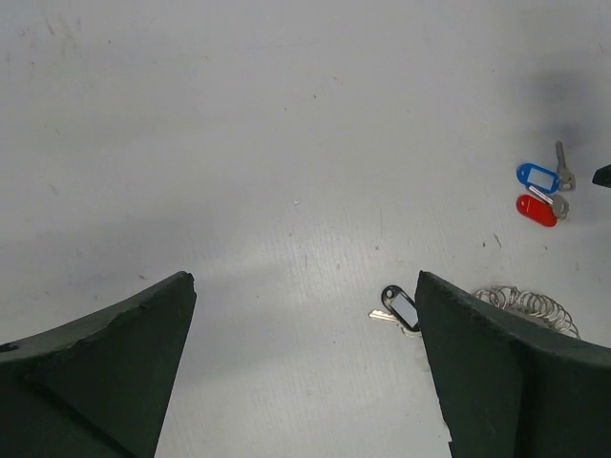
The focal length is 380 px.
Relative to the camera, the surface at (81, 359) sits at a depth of 7.4 centimetres.
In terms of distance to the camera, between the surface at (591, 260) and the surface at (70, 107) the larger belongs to the surface at (591, 260).
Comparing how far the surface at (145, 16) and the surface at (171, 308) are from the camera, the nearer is the surface at (171, 308).
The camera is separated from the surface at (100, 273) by 27.5 centimetres.
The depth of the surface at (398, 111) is 34.7 centimetres.
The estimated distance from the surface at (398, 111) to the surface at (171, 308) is 29.5 centimetres.
